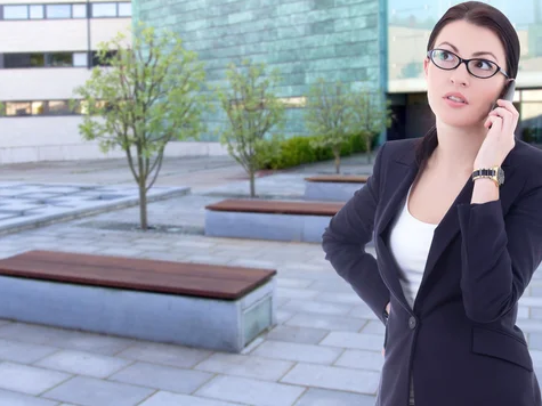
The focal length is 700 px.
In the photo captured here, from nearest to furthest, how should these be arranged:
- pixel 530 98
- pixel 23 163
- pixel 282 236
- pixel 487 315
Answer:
pixel 487 315
pixel 282 236
pixel 530 98
pixel 23 163

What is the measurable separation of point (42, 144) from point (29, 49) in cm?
557

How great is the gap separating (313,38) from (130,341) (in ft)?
95.9

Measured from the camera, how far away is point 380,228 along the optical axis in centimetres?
202

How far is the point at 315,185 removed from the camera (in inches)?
634

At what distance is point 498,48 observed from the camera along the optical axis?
183cm

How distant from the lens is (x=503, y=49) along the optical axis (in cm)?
184

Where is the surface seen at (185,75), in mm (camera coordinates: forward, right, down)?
(12850, -1567, -2332)

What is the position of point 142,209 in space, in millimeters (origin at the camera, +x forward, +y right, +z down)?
(12483, -2293, 112)

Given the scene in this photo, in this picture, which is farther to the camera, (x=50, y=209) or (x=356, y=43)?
(x=356, y=43)

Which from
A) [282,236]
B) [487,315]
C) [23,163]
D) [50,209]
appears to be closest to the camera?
[487,315]

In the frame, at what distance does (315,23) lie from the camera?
33614 mm

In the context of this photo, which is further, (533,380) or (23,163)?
(23,163)

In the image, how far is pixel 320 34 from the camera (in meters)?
33.5

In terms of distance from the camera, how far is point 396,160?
217 centimetres

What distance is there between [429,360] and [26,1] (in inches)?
1696

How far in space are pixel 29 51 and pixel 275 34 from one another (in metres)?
15.4

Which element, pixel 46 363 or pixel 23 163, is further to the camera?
pixel 23 163

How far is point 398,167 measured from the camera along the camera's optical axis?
2.15 metres

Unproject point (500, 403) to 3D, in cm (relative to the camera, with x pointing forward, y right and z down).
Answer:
(178, 59, 52)

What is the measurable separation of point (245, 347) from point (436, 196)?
4.31 meters

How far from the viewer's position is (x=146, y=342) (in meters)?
6.22

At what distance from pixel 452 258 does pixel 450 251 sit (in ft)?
0.06
